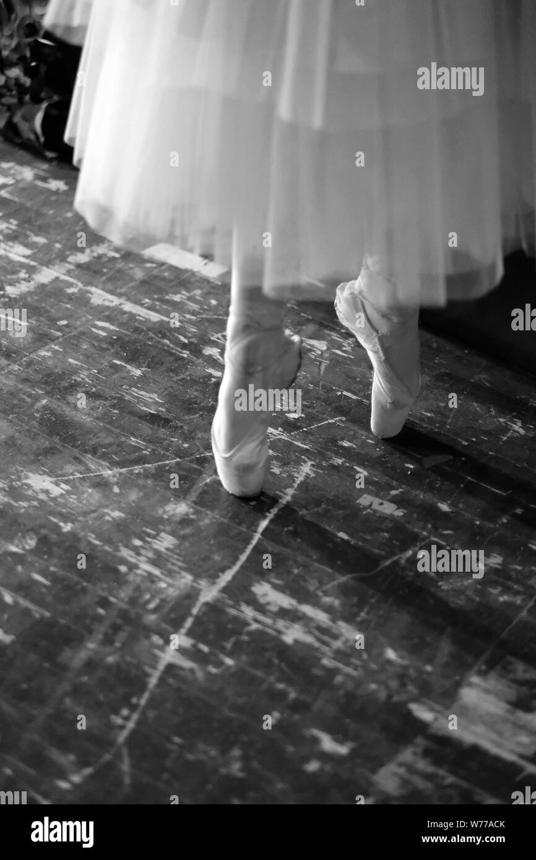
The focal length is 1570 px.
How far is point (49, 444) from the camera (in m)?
2.012
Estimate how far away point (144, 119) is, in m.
1.658
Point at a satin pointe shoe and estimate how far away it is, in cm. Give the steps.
Location: (240, 373)
Edges: (233, 494), (268, 328)
Size in pixels = sqrt((268 - 233)^2 + (494 - 328)^2) = 170 px
Physical size ≈ 20.0 cm
Depth = focal length * physical size / size in pixels = 1570 * 20.0 / 170 = 184.7 cm
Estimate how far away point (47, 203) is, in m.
2.526
